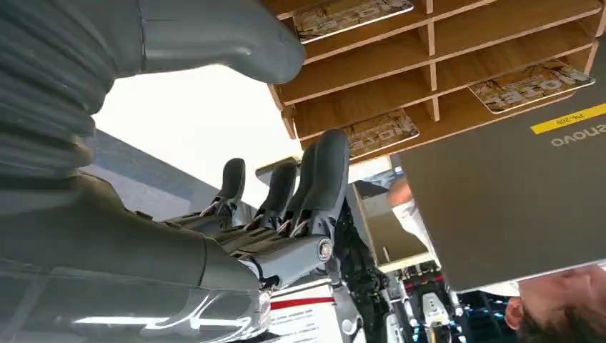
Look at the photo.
Prompt: I'd like the distance from the camera to the surface at (347, 238).
Response: About 2.084 m.

Prompt: closer to camera: the surface at (166, 83) or the surface at (494, 83)?
Response: The surface at (494, 83), it seems.

Prompt: Let me know the depth of the surface at (336, 276).
Response: The depth is 1.882 m.

